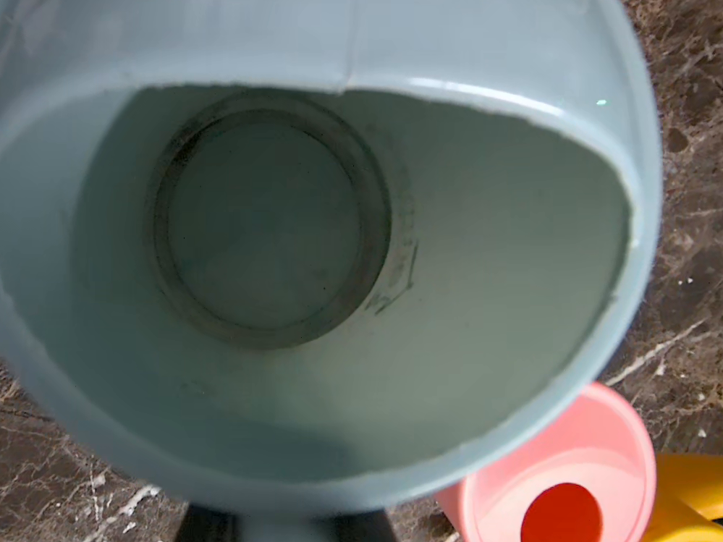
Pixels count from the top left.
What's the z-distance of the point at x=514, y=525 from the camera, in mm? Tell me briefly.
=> The distance from the camera to the point at x=514, y=525 is 237 millimeters.
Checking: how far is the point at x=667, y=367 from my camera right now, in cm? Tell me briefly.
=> The estimated depth of the point at x=667, y=367 from the camera is 40.4 centimeters.
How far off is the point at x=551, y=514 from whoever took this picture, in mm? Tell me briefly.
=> The point at x=551, y=514 is at a depth of 254 millimeters.
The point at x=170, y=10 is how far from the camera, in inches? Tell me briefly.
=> The distance between the lens and the point at x=170, y=10 is 1.9 inches.
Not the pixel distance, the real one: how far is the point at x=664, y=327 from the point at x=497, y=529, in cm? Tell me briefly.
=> The straight-line distance between the point at x=664, y=327 and the point at x=497, y=529 is 23.8 centimeters.
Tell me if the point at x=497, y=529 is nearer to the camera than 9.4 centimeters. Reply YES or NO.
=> NO.
